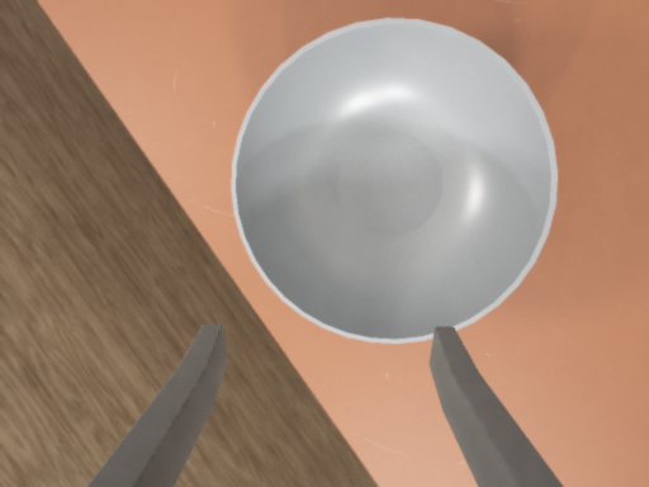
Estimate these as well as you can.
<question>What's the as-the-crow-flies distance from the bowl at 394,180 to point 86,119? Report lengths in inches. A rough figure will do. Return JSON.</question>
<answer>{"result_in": 32}</answer>
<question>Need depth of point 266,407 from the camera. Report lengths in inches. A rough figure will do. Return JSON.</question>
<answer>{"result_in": 33}</answer>
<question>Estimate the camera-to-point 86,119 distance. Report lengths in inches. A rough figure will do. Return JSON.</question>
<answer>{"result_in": 34}</answer>
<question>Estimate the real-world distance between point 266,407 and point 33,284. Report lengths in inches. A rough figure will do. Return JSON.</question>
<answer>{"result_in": 19}</answer>
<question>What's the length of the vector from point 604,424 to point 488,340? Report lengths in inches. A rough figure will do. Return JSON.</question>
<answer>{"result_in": 4}</answer>
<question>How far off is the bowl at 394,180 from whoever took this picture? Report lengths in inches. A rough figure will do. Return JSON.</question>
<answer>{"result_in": 11}</answer>
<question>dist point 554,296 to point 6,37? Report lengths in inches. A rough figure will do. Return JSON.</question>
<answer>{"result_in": 41}</answer>
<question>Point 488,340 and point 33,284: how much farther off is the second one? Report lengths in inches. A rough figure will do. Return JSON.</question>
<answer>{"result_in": 11}</answer>
